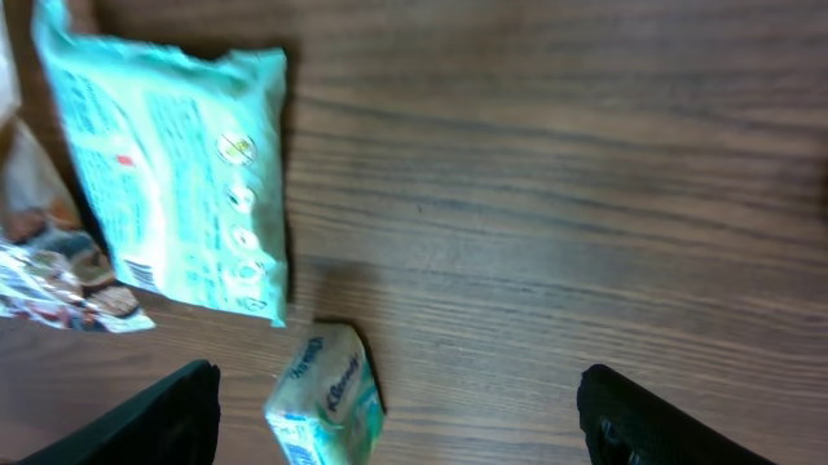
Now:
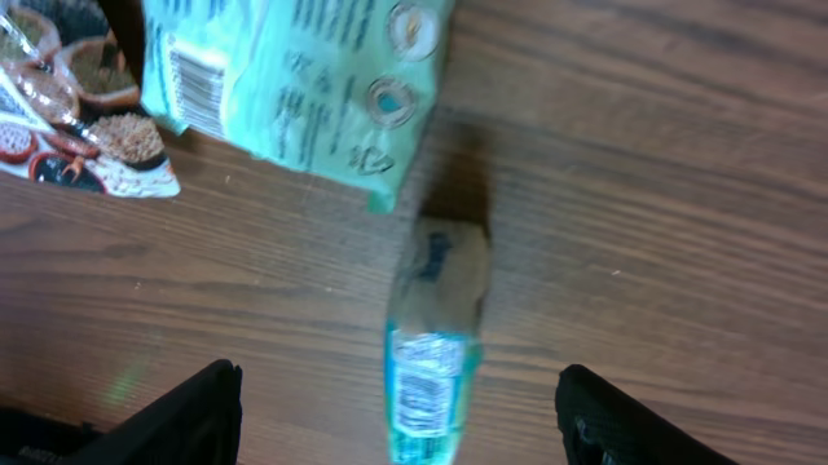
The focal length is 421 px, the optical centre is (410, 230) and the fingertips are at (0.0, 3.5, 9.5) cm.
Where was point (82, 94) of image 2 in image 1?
[82, 283]
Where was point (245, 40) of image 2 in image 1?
[159, 251]
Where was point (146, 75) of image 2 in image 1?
[115, 268]
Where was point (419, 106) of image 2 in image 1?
[268, 270]
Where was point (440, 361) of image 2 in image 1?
[299, 434]
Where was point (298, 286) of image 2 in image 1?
[252, 374]
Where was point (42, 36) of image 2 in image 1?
[54, 260]
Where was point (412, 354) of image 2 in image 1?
[280, 430]
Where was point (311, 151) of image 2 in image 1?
[214, 301]
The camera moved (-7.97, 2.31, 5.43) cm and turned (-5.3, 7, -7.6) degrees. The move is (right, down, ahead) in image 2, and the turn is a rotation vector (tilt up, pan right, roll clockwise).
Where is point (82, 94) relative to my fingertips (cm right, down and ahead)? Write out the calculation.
In image 1: (82, 283)
Lens distortion: small
With the camera's turn undone = (82, 283) rotated by (5.3, -7, 7.6) degrees = (-11, 195)
Shift in y = 195 − 94 = 101 px
Pixels from centre = 195 − 230 = -35 px
Depth = (focal length × move down − pixels from centre × move ahead) / shift = (421 × 2.31 − (-35) × 5.43) / 101 = (972.51 − (-190.05)) / 101 = 1162.56 / 101 = 11.5 cm
Right of the camera ≈ -9.1 cm
Down from the camera ≈ -3.8 cm
Offset = (right, down, depth) − fingertips = (-9.1, -3.8, 11.5) − (0.0, 3.5, 9.5) = (-9.1, -7.3, 2.0) cm
If I closed now, would that point be between the fingertips? no
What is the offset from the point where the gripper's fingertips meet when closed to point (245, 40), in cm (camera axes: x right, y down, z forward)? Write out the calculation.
In image 1: (159, 251)
Lens distortion: small
With the camera's turn undone = (159, 251) rotated by (5.3, -7, 7.6) degrees = (84, 172)
Shift in x = 84 − 245 = -161 px
Pixels from centre = 84 − 410 = -326 px
Depth = (focal length × move right − pixels from centre × move ahead) / shift = (421 × (-7.97) − (-326) × 5.43) / (-161) = (-3355.37 − (-1770.18)) / (-161) = -1585.19 / (-161) = 9.8 cm
Right of the camera = (x − centre x) × depth / focal length = (245 − 410) × 9.8 / 421 = -3.8 cm
Down from the camera = (y − centre y) × depth / focal length = (40 − 230) × 9.8 / 421 = -4.4 cm
Offset = (right, down, depth) − fingertips = (-3.8, -4.4, 9.8) − (0.0, 3.5, 9.5) = (-3.8, -7.9, 0.3) cm
If I closed now, would that point be between the fingertips? no
